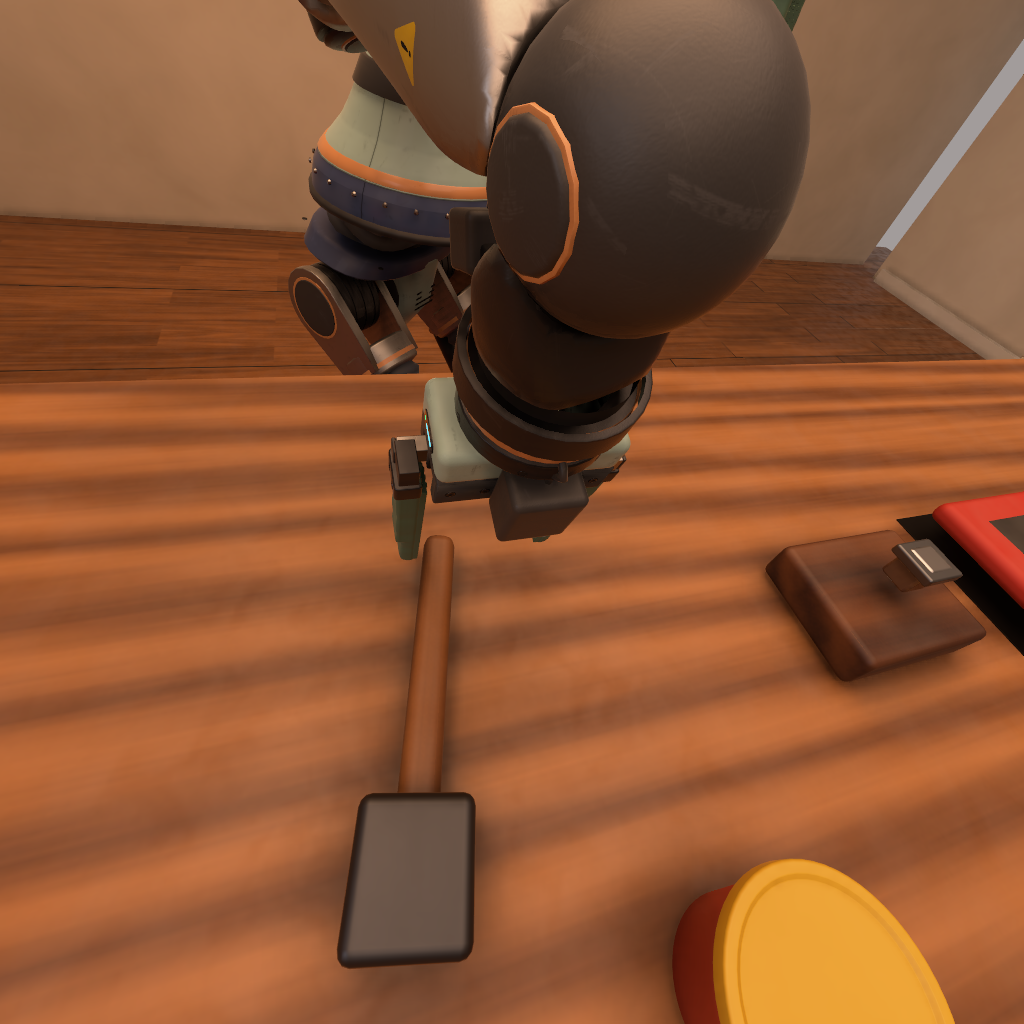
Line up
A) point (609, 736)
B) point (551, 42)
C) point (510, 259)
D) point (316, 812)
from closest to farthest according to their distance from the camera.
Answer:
point (551, 42)
point (510, 259)
point (316, 812)
point (609, 736)

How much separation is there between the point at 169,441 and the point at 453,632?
28.0 centimetres

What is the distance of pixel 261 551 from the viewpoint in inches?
12.95

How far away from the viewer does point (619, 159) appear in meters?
0.081

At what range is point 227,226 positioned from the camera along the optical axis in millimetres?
2211

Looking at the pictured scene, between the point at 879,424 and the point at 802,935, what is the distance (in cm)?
57.3

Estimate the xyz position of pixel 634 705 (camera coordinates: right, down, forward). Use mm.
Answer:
(79, 125, 303)

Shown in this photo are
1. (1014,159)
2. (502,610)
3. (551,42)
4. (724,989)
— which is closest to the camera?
(551,42)

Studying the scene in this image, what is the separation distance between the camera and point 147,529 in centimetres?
32.6

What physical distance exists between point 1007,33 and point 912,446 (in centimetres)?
374.4

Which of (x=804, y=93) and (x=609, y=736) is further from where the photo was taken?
(x=609, y=736)

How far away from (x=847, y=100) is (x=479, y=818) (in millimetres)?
3726

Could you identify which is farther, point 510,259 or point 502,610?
point 502,610

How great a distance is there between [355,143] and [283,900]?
768 millimetres

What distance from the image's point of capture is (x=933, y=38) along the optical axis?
2383 millimetres

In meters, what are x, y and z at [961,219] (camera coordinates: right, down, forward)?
(2.632, -1.713, 2.751)

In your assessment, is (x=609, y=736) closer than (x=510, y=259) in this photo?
No

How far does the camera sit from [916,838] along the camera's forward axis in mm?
280

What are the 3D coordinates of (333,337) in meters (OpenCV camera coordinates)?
(-0.316, -0.309, 0.831)

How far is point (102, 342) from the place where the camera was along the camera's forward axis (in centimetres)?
158.3

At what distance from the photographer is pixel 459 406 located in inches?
6.74

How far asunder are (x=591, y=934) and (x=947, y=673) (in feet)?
1.084

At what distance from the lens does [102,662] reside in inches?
10.59
